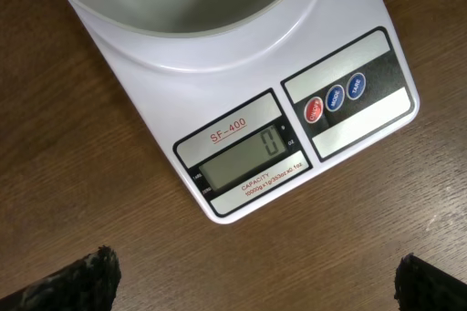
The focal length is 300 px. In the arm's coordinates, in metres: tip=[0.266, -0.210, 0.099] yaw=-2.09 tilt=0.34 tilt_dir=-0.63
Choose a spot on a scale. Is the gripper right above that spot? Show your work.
Scale: pixel (243, 119)
Where the gripper would land: (256, 200)
Error right in the picture ≈ -0.007 m
Error up in the picture ≈ 0.051 m
Picture right, in the arm's axes = (cos(yaw), sin(yaw)) = (cos(-2.09), sin(-2.09)) = (-0.496, -0.868)
Picture up, in the arm's axes = (-sin(yaw), cos(yaw)) = (0.868, -0.496)
Move = error right * picture right + error up * picture up = -0.007 * (-0.496, -0.868) + 0.051 * (0.868, -0.496) = (0.048, -0.019) m
Target = tip + move = (0.266, -0.210) + (0.048, -0.019) = (0.314, -0.229) m
Length of the move = sqrt(0.048^2 + (-0.019)^2) = 0.052 m
Lined up (within 0.02 m)? 0.052 >= 0.02, so no
